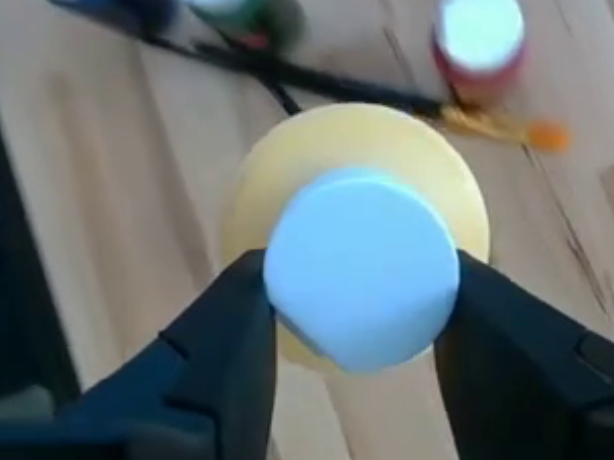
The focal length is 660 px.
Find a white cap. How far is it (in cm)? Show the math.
Location: (361, 258)
Opposite edges: (290, 201), (434, 335)
Size in pixels = √((434 - 290)² + (335 - 201)²) = 197 px
Actual size ≈ 2.7 cm
Distance from the camera = focal length × actual size / size in pixels = 660 × 2.7 / 197 = 9.0 cm
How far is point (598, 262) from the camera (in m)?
0.29
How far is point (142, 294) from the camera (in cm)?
35.2
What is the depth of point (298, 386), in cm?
32.8
